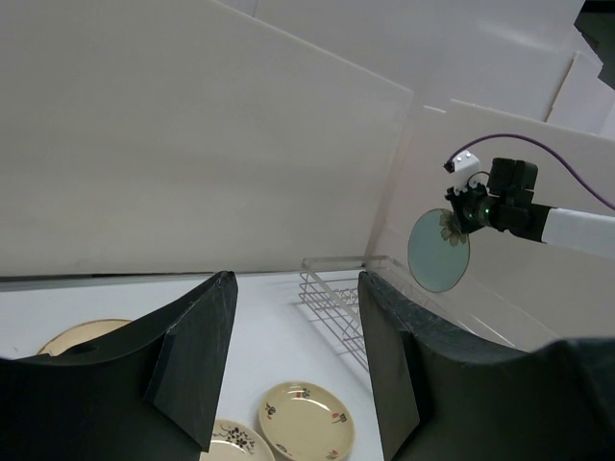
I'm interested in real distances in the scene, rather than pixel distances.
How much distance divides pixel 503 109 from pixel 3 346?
1.50 meters

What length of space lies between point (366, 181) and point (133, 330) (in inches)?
41.09

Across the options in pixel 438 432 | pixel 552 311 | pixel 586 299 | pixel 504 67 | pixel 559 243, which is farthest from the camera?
pixel 504 67

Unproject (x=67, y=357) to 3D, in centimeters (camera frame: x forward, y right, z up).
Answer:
(6.4, -4.2, -2.1)

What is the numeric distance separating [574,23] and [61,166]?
1.65m

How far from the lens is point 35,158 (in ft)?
2.06

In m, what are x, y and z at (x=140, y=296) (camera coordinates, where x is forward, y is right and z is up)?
(0.745, -0.338, -0.120)

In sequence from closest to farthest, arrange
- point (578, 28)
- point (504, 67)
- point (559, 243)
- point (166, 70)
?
1. point (559, 243)
2. point (166, 70)
3. point (504, 67)
4. point (578, 28)

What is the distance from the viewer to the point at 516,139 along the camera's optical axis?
869 millimetres

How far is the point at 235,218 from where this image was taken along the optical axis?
35.44 inches

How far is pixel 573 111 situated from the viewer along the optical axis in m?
1.49

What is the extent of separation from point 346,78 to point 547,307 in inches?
27.44

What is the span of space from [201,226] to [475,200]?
0.58 meters

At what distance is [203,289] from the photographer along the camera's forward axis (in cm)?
12.2

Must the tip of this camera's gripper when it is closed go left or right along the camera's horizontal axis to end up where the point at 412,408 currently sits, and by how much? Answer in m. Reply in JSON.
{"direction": "right", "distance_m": 0.026}

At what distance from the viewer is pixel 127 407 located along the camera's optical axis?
6.3 centimetres

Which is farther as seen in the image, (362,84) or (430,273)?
(362,84)

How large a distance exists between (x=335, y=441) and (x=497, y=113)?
80.8 cm

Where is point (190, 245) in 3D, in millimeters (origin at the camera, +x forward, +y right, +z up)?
(863, -275, -22)

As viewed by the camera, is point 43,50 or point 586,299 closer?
point 43,50

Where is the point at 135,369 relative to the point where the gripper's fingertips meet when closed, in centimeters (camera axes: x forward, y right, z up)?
(-8.4, -2.5, -0.7)

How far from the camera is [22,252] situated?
26.67 inches

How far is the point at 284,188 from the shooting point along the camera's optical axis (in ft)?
3.09

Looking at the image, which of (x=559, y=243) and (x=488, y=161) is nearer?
(x=559, y=243)

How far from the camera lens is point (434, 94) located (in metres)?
1.09

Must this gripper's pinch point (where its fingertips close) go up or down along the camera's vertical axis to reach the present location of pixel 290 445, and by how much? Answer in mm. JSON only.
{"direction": "down", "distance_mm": 282}

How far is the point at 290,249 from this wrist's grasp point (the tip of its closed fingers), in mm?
893
